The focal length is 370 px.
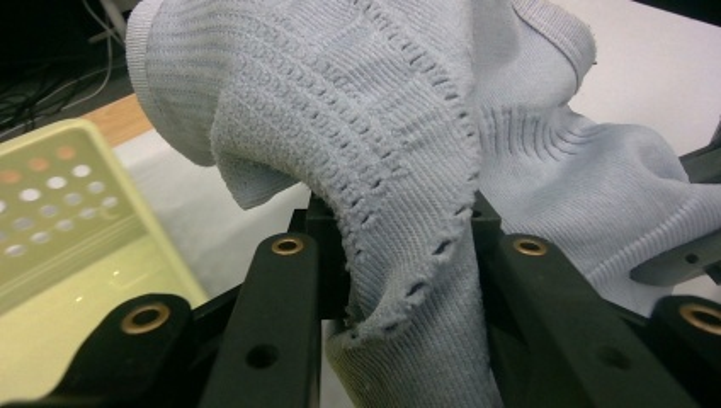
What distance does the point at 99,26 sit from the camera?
140.4 cm

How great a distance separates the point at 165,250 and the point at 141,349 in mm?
123

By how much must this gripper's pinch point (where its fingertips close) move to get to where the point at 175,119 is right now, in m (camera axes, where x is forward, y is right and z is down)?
(0.028, -0.073, -0.027)

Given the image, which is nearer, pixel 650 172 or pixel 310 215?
pixel 310 215

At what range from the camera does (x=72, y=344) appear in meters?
0.22

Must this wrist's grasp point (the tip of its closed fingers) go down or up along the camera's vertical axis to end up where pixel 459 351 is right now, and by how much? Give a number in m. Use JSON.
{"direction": "down", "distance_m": 0.035}

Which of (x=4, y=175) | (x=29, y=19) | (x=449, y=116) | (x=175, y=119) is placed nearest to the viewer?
(x=449, y=116)

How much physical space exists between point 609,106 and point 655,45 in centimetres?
13.7

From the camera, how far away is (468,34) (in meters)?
0.09

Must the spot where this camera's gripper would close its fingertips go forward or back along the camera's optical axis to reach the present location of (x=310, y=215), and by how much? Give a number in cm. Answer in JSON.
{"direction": "back", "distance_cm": 2.2}

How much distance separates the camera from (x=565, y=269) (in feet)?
0.22

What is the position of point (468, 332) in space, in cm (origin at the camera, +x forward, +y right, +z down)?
(7.6, 2.2, 2.7)

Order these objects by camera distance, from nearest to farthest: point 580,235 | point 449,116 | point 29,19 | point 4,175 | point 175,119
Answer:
point 449,116
point 580,235
point 175,119
point 4,175
point 29,19

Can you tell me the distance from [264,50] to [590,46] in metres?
0.11

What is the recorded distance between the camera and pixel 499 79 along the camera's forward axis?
114mm

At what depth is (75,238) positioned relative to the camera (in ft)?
0.83

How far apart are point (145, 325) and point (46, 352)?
0.763 feet

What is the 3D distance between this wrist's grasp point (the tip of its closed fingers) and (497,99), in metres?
0.04

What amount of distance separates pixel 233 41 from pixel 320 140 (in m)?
0.04

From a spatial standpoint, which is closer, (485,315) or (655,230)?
(485,315)

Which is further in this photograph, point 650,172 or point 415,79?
point 650,172

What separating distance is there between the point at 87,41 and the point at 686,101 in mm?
1838

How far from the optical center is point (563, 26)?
119 millimetres

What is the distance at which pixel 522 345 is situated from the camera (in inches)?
2.52

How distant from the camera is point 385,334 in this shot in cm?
7.5

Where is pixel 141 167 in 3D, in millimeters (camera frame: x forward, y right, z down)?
(311, -185, -31)

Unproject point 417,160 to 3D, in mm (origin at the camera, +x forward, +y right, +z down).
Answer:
(75, 12, -9)
